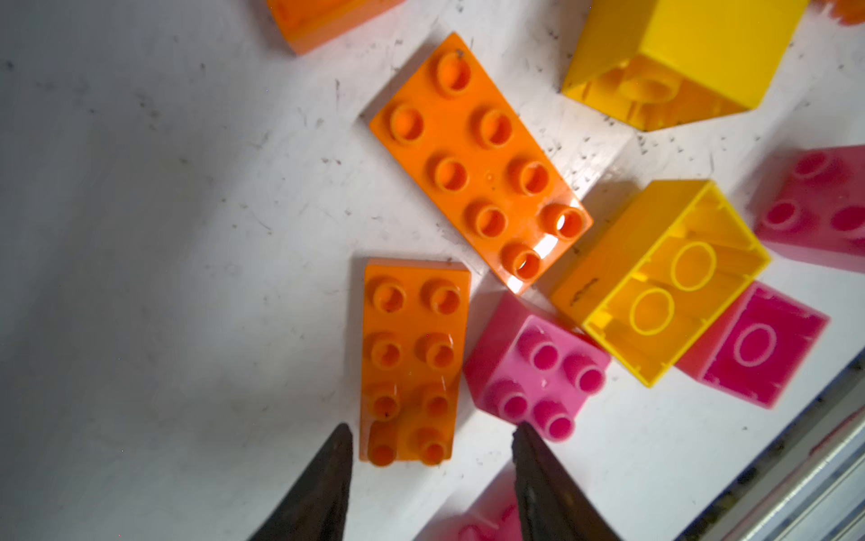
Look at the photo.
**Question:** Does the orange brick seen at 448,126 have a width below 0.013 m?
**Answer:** No

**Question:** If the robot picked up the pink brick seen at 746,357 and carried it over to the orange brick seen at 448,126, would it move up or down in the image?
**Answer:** Up

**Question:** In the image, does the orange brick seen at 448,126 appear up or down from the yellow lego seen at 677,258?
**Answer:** Up

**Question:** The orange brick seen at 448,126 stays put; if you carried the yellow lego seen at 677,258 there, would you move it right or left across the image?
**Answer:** Left

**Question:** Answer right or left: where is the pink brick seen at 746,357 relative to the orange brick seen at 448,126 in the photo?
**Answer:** Right

